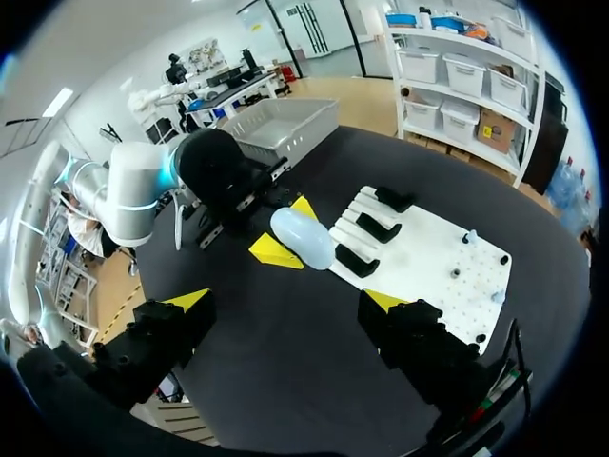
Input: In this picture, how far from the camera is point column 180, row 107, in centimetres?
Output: 251 cm, roughly.
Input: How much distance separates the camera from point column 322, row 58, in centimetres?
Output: Estimated at 294 cm.
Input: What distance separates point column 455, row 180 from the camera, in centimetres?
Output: 28 cm, roughly.
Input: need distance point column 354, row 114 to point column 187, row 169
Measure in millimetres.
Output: Roughly 2300 mm.
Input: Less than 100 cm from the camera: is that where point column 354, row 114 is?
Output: Nope.
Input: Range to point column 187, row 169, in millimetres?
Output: It's about 167 mm away.
